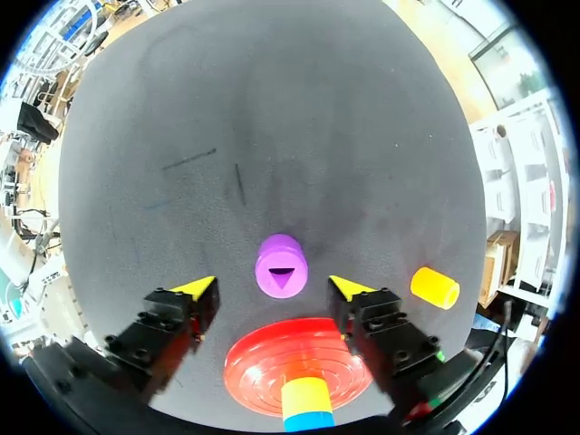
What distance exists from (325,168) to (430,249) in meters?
0.145

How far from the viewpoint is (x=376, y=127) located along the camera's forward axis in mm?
153

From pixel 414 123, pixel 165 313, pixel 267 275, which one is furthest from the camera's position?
pixel 414 123

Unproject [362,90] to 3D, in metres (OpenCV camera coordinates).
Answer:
(0.084, -0.123, 0.152)

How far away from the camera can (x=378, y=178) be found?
6.06 inches

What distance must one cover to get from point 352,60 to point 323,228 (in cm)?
18.7

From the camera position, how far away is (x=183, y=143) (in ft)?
0.507

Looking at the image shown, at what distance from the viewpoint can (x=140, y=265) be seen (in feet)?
0.514

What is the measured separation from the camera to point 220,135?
154 mm

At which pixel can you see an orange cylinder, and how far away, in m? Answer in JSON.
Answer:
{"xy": [435, 286], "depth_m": 0.124}

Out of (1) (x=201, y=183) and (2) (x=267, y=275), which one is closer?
(2) (x=267, y=275)

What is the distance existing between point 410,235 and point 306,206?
0.360 feet

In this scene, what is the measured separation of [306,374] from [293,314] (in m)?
0.068

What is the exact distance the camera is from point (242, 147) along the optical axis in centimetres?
15.4

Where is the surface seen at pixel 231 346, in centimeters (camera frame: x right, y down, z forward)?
(-4.9, 13.9, 15.7)

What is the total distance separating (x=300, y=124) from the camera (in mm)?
153

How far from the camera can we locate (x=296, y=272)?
0.106m

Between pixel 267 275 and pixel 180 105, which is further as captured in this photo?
pixel 180 105

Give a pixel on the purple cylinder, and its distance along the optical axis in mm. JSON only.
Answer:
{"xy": [282, 265], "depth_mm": 105}
